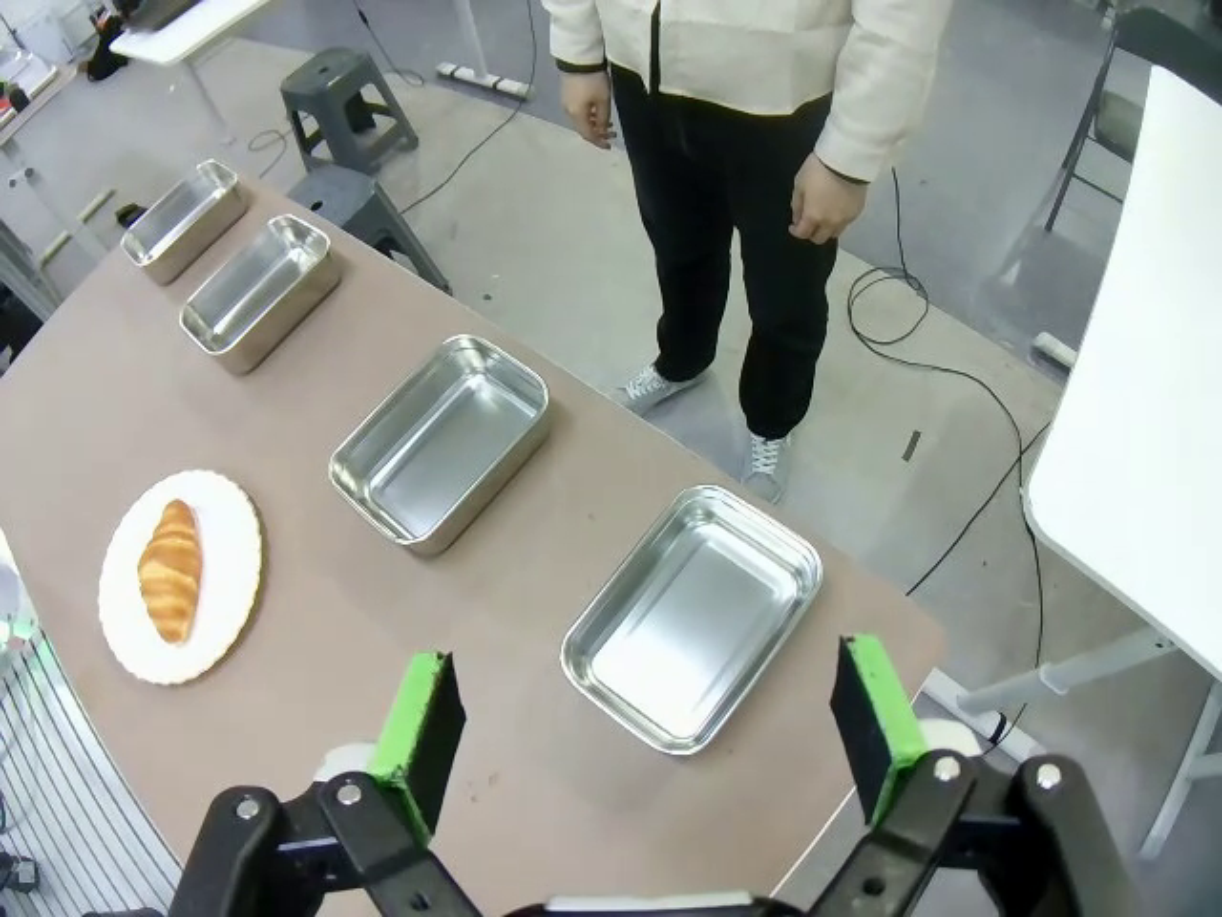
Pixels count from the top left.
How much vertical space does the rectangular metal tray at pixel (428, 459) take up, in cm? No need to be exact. 5
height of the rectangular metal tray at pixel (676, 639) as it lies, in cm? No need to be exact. 4
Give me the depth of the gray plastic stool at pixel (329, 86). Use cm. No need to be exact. 175
